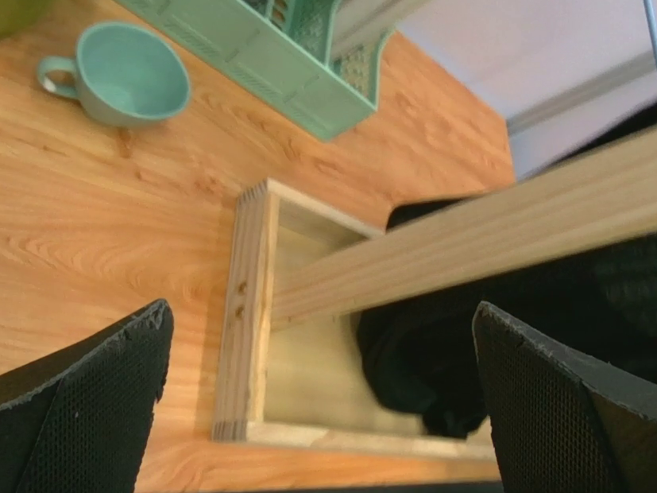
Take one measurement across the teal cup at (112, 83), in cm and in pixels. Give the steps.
Physical size: about 8.9 cm
Edges: (92, 118), (146, 29)
Size in the image = sqrt((146 - 92)^2 + (118 - 29)^2) = 104 px
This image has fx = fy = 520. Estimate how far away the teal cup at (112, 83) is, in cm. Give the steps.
Depth = focal length * physical size / size in the image = 520 * 8.9 / 104 = 44.5 cm
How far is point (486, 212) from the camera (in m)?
0.32
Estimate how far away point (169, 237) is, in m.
0.46
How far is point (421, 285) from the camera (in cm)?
34.3
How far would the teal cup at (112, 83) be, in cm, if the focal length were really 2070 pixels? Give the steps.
Depth = focal length * physical size / size in the image = 2070 * 8.9 / 104 = 177.1 cm
